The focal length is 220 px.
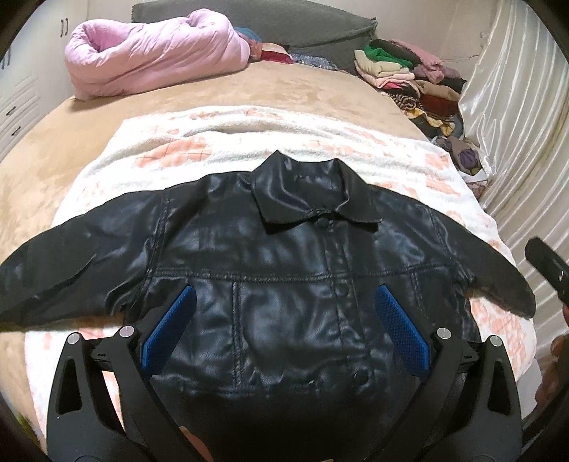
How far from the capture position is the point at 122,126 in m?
0.399

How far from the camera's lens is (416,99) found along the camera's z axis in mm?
1241

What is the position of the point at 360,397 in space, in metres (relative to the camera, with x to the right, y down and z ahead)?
(0.077, 0.175, 0.163)

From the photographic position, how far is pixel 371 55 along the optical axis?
4.015ft

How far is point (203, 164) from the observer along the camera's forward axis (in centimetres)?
35.3

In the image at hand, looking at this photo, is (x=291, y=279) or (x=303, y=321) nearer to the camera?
(x=303, y=321)

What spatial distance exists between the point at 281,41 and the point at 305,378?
203.3cm

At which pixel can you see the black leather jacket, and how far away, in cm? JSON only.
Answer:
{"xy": [284, 284], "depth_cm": 24.4}

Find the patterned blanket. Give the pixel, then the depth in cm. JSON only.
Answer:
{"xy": [170, 149], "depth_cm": 35.6}

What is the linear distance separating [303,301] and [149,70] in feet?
3.019

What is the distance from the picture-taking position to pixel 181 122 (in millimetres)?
426

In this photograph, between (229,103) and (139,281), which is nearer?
(139,281)

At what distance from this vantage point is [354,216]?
317 mm

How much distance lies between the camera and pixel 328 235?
299mm

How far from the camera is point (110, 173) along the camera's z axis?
300mm

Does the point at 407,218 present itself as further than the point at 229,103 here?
No

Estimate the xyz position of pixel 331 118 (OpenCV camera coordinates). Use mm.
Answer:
(141, -326, 596)

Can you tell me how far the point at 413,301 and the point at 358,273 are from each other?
95 millimetres

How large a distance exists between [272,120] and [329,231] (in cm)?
31.1
